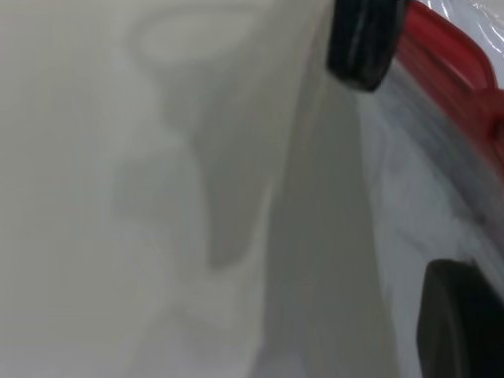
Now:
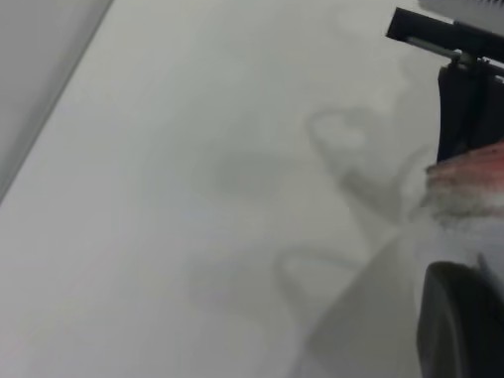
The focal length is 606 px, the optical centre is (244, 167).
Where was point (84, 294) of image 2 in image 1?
out of view
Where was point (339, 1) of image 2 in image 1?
out of view
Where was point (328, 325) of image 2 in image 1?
[201, 246]
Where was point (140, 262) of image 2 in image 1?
out of view
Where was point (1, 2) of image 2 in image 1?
out of view
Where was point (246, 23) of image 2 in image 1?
out of view
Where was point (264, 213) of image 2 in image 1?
[103, 108]
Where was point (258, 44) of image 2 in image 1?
out of view
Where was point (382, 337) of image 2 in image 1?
[270, 250]
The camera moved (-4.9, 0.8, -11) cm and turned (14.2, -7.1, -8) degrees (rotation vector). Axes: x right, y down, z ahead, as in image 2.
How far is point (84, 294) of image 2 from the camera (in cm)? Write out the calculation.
Match in image 1: out of view, so can't triangulate
Estimated depth ≈ 39.6 cm
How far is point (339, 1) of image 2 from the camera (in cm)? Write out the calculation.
Match in image 1: out of view, so can't triangulate
Estimated depth ≈ 57.9 cm
